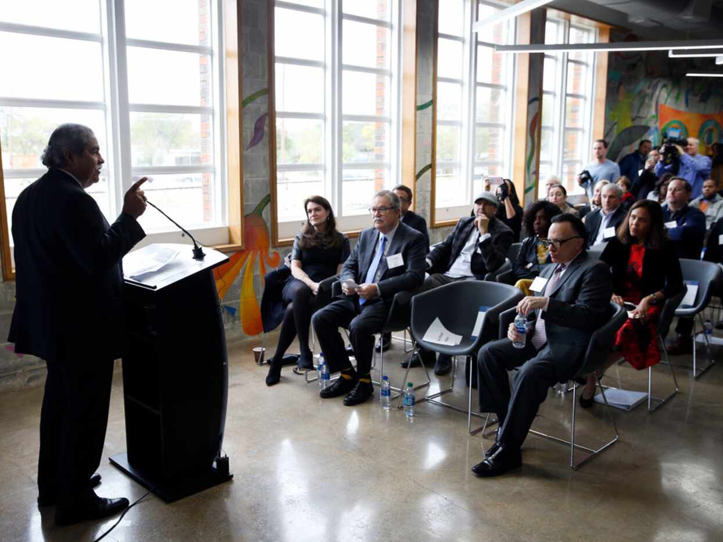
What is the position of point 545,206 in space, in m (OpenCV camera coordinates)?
(1.42, -0.50, 5.12)

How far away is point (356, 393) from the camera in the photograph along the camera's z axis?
450 cm

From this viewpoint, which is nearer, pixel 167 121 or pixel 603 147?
pixel 167 121

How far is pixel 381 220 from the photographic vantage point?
4666 millimetres

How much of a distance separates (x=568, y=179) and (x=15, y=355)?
29.6 ft

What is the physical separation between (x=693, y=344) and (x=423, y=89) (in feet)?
13.0

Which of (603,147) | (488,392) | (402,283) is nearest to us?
(488,392)

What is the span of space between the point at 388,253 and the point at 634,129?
8.84m

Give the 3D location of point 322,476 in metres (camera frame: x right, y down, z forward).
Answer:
(-0.20, 1.07, 3.44)

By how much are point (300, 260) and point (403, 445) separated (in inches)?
75.0

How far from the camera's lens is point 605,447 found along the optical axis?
3834 mm

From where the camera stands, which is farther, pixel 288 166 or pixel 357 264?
pixel 288 166

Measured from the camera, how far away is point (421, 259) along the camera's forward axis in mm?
4696

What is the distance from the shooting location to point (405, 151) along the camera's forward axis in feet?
25.1

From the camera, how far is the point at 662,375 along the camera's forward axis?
5.16m

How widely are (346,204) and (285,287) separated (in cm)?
235

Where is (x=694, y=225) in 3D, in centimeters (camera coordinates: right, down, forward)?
(290, -40, 577)

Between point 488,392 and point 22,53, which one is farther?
point 22,53

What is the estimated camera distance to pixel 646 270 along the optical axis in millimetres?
4448

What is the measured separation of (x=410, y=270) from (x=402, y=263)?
73 mm

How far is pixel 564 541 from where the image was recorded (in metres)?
2.86

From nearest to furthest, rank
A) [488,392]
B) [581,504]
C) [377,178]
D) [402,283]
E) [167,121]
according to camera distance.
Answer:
1. [581,504]
2. [488,392]
3. [402,283]
4. [167,121]
5. [377,178]

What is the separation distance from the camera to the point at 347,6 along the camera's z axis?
23.2 feet
